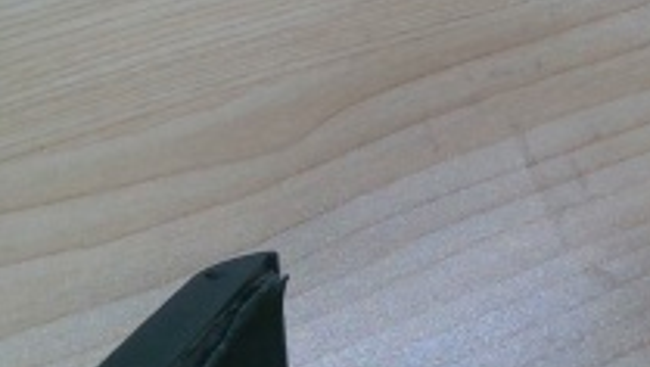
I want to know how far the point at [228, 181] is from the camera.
6.2 inches.
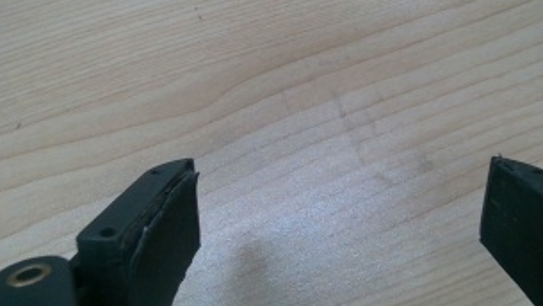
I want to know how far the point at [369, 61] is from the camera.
6.1 inches.
